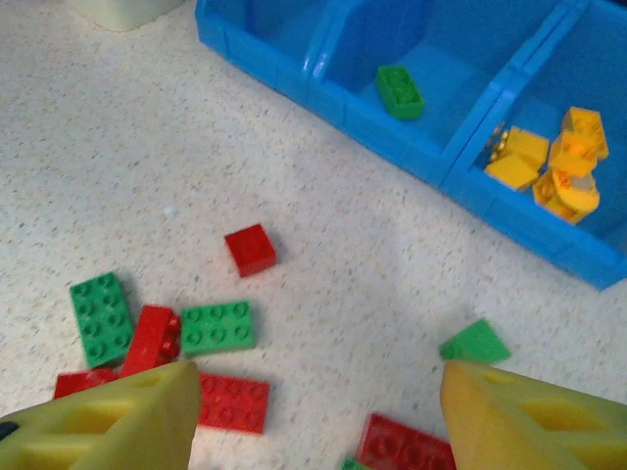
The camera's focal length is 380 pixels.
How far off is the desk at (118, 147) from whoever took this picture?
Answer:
366 mm
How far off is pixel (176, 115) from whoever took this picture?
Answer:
394 mm
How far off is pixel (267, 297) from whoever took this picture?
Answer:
302 mm
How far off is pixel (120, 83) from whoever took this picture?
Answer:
411 mm
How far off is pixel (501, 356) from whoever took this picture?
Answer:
262 mm
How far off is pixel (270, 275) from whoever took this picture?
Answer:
312 mm
